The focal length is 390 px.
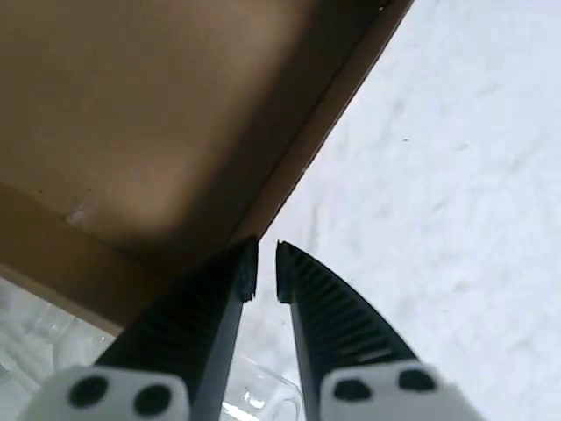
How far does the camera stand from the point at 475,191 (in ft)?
0.596

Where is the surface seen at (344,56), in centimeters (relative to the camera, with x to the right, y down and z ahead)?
(2.4, -6.7, 17.2)

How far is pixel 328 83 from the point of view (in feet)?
0.563

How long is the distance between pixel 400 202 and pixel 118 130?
0.126 m

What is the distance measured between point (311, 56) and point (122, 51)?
79 millimetres

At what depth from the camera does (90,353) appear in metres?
0.174

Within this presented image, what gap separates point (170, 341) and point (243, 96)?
0.112 meters

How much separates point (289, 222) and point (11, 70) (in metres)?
0.130

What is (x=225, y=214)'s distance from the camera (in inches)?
6.84

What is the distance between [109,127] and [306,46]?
90mm

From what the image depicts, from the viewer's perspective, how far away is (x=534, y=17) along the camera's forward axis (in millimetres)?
177

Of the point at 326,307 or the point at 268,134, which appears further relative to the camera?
the point at 268,134

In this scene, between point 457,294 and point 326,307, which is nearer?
point 326,307

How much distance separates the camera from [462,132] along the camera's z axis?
0.179 m

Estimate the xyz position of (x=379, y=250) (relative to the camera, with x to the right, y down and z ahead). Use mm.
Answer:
(42, 18, 181)

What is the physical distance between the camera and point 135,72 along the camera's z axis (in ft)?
0.542

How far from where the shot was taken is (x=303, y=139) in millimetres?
165

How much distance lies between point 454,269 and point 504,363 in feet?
0.176

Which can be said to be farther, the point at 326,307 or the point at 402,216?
the point at 402,216

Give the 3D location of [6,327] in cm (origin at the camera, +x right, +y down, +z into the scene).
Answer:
(-12.2, 5.0, 17.0)

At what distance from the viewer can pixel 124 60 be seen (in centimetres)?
16.4
